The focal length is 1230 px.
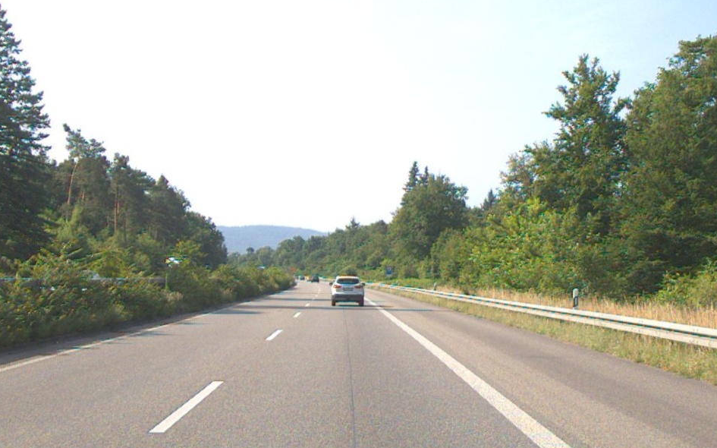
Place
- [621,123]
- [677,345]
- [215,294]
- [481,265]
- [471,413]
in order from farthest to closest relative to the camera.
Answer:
[621,123], [481,265], [215,294], [677,345], [471,413]

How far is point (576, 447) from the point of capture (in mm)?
11463

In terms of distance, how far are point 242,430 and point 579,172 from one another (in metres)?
65.4

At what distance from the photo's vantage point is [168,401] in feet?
50.8

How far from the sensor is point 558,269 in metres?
59.5

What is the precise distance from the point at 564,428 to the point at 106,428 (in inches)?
188

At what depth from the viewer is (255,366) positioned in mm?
21444

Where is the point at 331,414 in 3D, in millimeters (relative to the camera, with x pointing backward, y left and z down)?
(-14129, 306, 2098)

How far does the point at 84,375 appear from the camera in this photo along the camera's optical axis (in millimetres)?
19066

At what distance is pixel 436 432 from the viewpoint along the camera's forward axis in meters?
12.4

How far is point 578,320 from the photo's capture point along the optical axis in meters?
33.4

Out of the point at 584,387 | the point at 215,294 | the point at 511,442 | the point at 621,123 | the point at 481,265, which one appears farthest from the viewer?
the point at 621,123

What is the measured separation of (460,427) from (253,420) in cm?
228

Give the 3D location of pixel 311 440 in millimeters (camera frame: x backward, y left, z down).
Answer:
(-11794, 456, 1987)

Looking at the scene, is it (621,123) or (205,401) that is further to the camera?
(621,123)

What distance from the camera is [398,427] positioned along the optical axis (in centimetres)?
1281

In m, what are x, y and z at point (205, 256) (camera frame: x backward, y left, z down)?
(-61.17, 7.62, 1.54)

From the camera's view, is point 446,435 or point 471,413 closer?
point 446,435

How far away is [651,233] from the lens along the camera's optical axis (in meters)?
70.7

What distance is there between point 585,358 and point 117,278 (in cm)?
2031

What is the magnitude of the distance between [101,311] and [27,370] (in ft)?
42.7

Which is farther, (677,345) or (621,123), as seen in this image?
(621,123)

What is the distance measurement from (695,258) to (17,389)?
61340 mm
